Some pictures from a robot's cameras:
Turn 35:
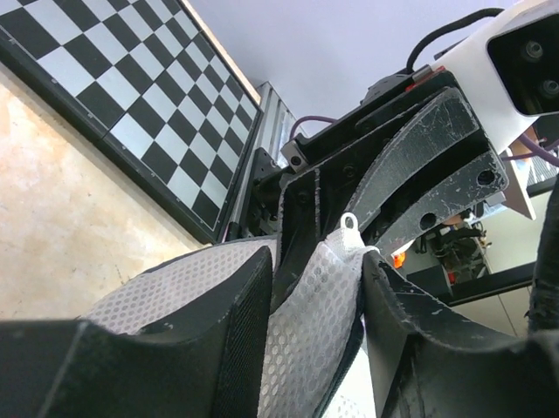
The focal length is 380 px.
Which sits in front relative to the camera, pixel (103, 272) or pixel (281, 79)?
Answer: Pixel (103, 272).
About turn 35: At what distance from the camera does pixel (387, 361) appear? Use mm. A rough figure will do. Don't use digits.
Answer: Eighty-four millimetres.
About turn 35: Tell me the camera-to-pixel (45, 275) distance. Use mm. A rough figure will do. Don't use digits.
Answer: Two hundred eighty-three millimetres.
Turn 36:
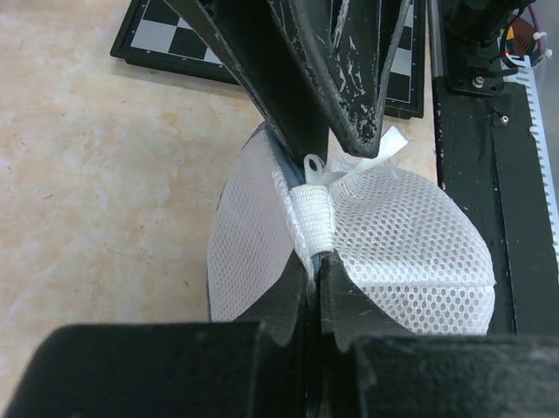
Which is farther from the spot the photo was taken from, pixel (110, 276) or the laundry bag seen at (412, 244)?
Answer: Pixel (110, 276).
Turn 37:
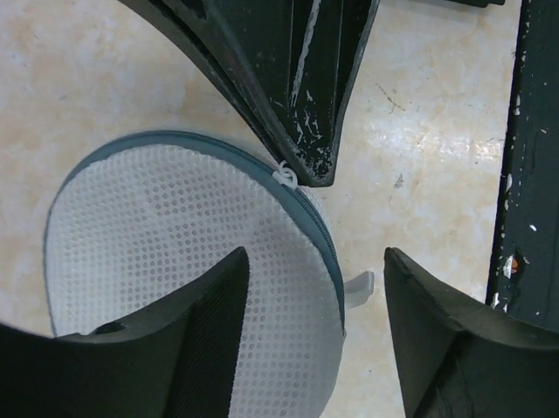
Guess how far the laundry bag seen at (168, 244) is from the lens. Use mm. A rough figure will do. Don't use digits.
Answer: One hundred eighty-four millimetres.
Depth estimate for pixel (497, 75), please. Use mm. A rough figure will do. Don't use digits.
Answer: Two hundred eighty-nine millimetres.
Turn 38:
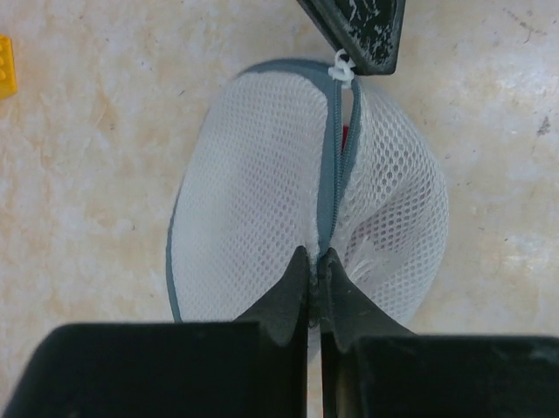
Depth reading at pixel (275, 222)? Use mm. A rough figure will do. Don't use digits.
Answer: One hundred eighty-seven millimetres.
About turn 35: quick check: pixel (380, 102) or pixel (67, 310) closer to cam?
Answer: Pixel (380, 102).
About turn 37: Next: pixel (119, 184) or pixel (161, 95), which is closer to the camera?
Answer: Pixel (119, 184).
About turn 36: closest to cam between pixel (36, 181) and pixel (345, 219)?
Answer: Pixel (345, 219).
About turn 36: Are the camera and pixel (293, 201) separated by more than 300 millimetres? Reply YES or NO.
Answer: NO.
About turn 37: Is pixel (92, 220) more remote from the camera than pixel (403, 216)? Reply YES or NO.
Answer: NO.
